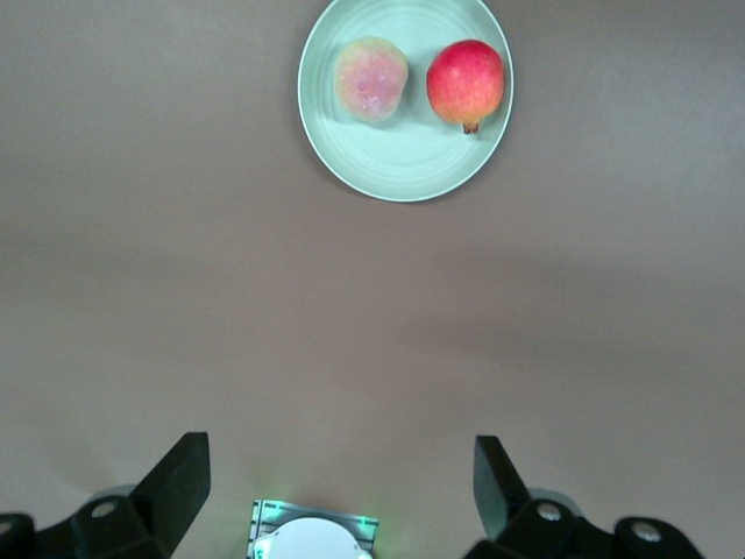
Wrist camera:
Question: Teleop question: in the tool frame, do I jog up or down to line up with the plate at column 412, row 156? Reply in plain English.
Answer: To aim directly at the plate at column 412, row 156, the end effector must shift, in its own frame, up.

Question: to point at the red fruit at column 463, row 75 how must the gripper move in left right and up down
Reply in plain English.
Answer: The horizontal and vertical correction to target the red fruit at column 463, row 75 is 9.5 cm to the right and 22.0 cm up.

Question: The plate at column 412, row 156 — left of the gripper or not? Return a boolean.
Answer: false

